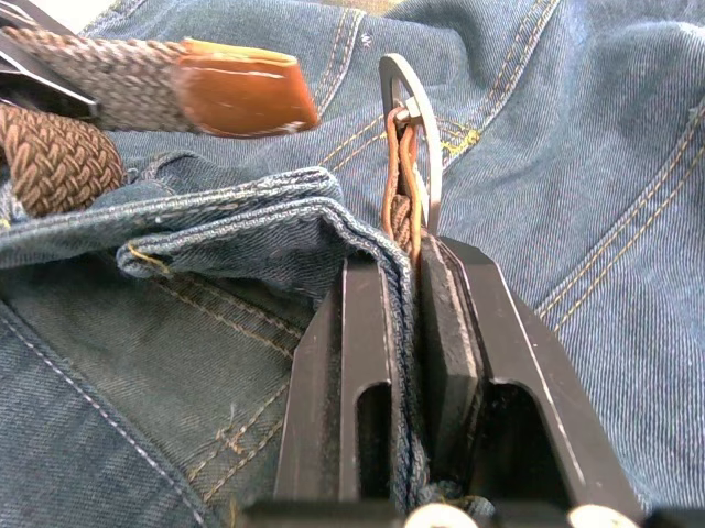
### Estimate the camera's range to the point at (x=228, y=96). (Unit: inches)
4.6 inches

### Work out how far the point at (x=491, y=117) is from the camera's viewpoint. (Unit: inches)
7.4 inches

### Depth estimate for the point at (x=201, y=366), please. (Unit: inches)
4.2 inches

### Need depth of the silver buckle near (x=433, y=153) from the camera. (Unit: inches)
3.6 inches

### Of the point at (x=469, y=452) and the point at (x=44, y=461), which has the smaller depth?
the point at (x=469, y=452)

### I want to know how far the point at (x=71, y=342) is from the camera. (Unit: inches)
4.4 inches

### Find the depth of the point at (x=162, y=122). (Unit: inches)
4.9 inches

